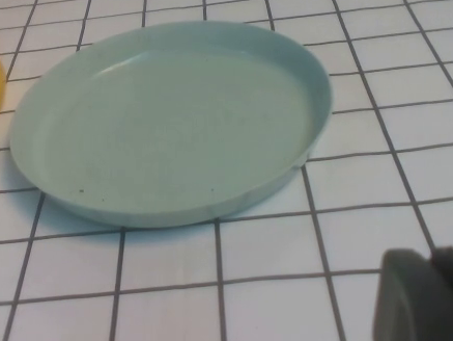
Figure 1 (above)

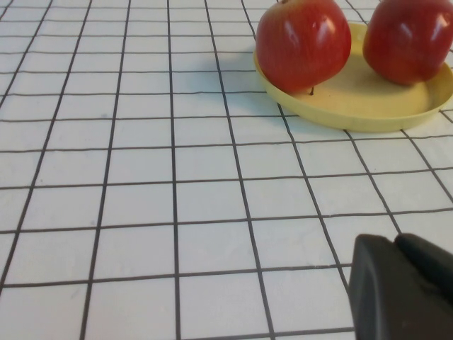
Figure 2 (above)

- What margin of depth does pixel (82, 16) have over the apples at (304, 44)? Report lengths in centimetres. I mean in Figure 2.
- Pixel (82, 16) is 16.0 cm farther back.
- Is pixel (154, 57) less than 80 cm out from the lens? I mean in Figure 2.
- Yes
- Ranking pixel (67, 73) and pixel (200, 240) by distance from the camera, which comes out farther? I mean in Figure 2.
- Pixel (67, 73) is deeper.
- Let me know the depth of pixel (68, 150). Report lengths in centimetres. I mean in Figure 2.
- The depth is 32.3 cm.
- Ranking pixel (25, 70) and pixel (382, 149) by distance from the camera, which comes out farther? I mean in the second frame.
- That would be pixel (25, 70).
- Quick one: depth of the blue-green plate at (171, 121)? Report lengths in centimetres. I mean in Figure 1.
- The depth is 39.8 cm.
